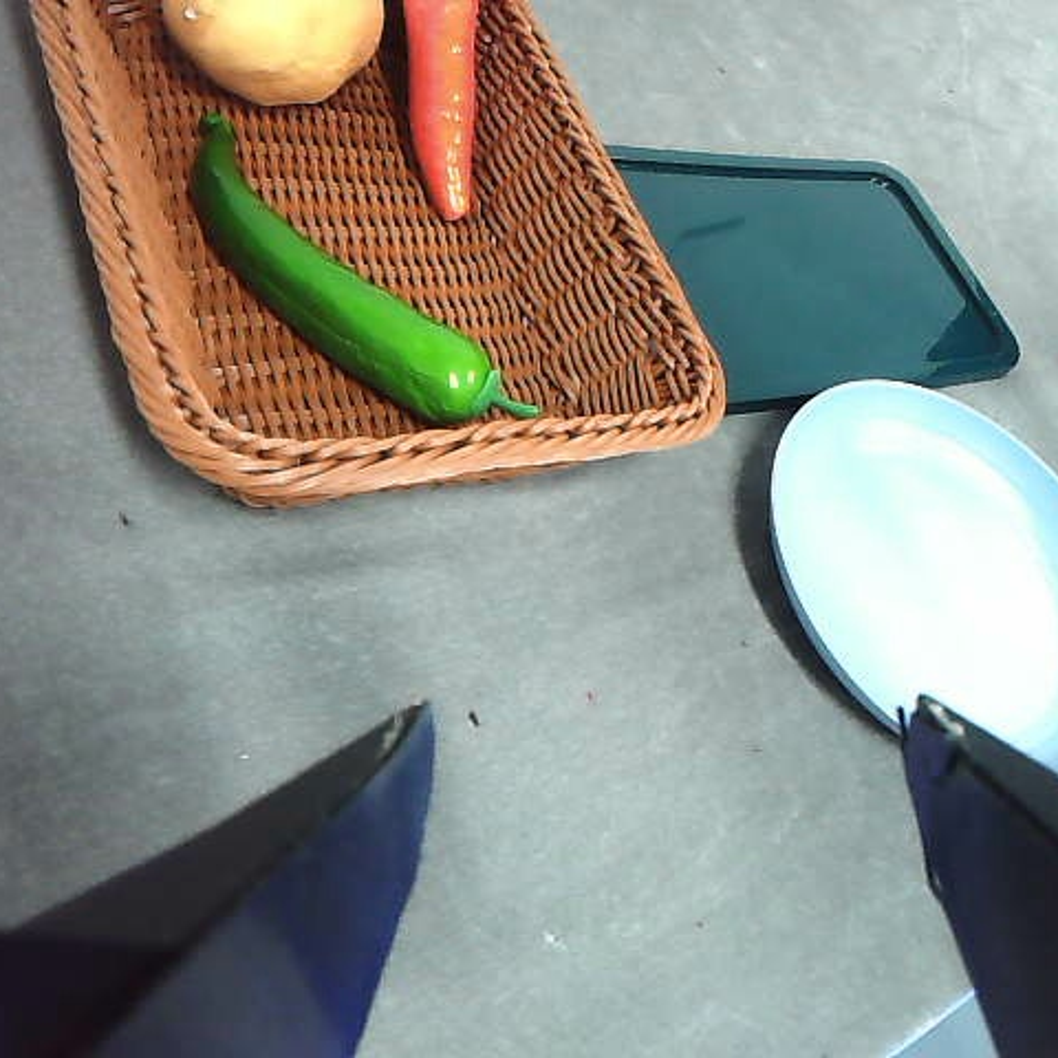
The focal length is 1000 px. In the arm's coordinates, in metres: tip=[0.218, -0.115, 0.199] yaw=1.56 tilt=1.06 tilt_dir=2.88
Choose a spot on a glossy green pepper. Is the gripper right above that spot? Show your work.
Glossy green pepper: pixel (349, 309)
Going straight down, the gripper lands at: (388, 1025)
Gap right in the picture: about -0.058 m
Gap up in the picture: about 0.206 m
Picture right, in the arm's axes = (cos(yaw), sin(yaw)) = (cos(1.56), sin(1.56)) = (0.011, 1.000)
Picture up, in the arm's axes = (-sin(yaw), cos(yaw)) = (-1.000, 0.011)
Move = gap right * picture right + gap up * picture up = -0.058 * (0.011, 1.000) + 0.206 * (-1.000, 0.011) = (-0.207, -0.056) m
Target = tip + move = (0.218, -0.115) + (-0.207, -0.056) = (0.011, -0.171) m
Length of the move = sqrt((-0.207)^2 + (-0.056)^2) = 0.214 m
Lined up (within 0.02 m)? 0.214 >= 0.02, so no
